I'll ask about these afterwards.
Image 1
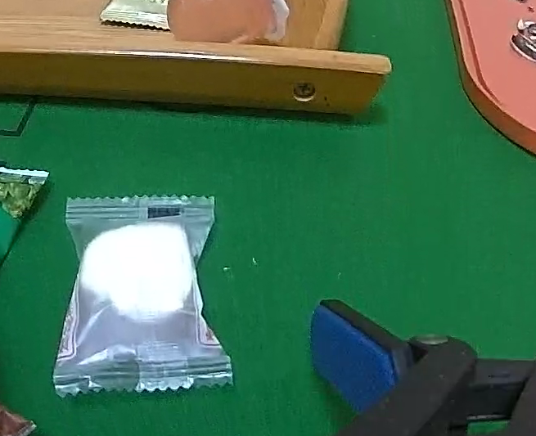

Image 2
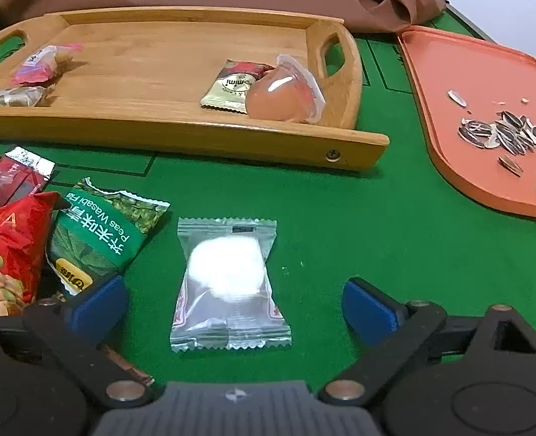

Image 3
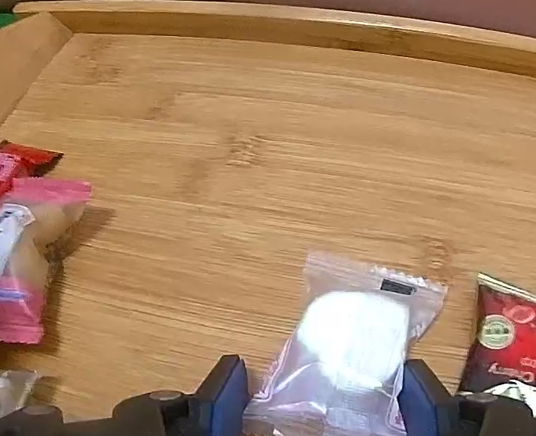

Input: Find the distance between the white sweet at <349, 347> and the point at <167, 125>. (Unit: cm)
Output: 14.7 cm.
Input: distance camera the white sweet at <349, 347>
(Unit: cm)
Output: 14.4 cm.
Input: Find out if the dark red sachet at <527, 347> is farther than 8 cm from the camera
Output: Yes.
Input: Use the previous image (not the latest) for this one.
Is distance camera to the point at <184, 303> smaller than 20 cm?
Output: Yes.
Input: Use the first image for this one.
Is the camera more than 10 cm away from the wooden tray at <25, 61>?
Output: Yes.
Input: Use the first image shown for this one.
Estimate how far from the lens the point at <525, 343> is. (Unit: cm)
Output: 18.0 cm.
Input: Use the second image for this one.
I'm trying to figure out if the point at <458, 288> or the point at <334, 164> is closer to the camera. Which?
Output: The point at <458, 288>.
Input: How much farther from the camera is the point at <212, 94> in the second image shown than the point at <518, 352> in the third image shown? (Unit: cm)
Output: 9.5 cm.
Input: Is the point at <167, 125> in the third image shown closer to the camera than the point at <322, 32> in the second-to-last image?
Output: Yes.
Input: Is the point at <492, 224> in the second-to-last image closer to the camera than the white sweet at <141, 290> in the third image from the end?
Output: No.
